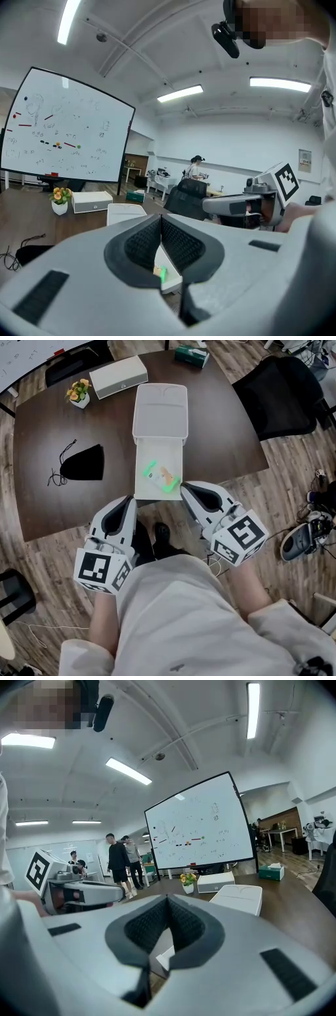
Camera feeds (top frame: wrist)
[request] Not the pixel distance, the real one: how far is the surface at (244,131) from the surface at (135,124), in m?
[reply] 3.463 metres
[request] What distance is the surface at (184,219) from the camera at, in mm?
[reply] 90 millimetres
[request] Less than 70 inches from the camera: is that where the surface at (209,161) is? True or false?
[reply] False
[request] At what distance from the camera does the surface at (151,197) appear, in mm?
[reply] 3178 millimetres
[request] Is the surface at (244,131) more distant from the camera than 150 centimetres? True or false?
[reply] True
